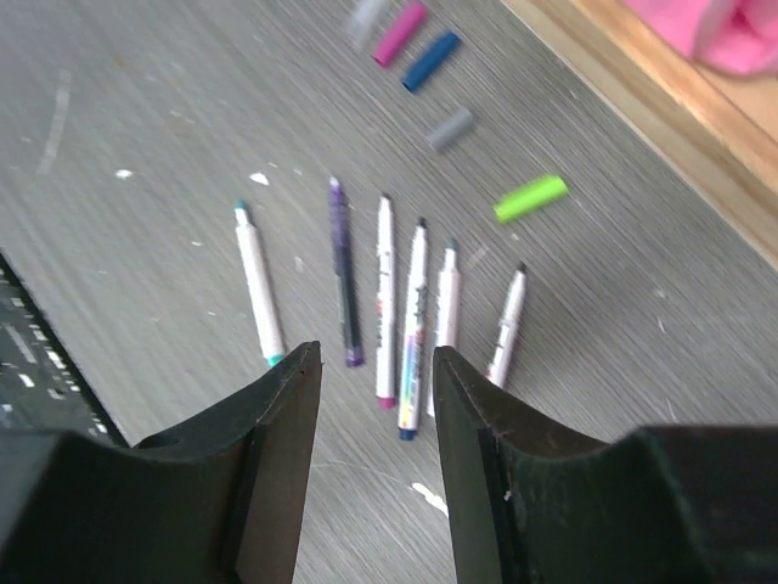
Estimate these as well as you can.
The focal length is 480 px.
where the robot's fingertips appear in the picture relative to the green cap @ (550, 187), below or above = Below
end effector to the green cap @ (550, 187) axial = 142 mm
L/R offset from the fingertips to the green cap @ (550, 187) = Right 98 mm
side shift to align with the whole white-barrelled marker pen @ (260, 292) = Left 77 mm
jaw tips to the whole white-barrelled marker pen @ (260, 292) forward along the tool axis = 119 mm
